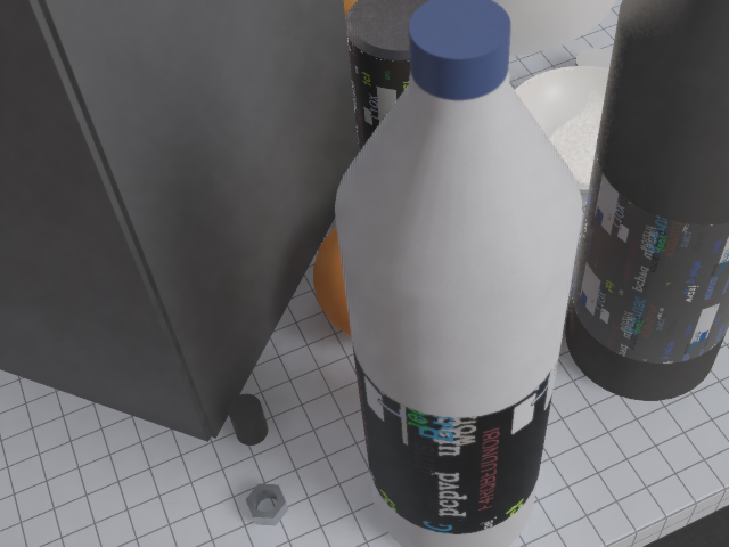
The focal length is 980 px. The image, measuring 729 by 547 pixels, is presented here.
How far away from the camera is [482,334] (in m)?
0.34

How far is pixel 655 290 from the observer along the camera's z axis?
1.575 ft

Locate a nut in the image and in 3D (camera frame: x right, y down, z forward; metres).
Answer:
[262,495], at (-0.055, 0.120, 0.534)

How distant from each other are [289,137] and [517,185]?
10.10 inches

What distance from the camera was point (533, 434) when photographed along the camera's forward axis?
1.402 ft

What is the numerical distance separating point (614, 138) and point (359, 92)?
233mm

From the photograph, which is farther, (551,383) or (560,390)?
(560,390)

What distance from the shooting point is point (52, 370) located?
56.9 cm

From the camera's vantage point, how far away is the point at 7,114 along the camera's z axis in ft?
1.24

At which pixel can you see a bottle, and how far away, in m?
(457, 286), 0.323 m

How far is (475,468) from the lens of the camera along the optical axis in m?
0.42

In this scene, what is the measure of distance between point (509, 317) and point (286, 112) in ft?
0.79

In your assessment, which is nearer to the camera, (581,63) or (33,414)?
(33,414)

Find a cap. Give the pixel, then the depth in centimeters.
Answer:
[247,419], 54.0 centimeters

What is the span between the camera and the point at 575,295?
546 mm

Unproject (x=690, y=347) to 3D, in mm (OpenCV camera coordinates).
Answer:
(172, 39, 517)

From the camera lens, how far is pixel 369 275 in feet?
1.10

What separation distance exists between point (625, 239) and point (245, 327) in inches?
8.62

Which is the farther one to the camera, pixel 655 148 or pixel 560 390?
pixel 560 390

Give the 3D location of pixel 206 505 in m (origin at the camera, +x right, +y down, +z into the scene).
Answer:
(-0.086, 0.127, 0.539)
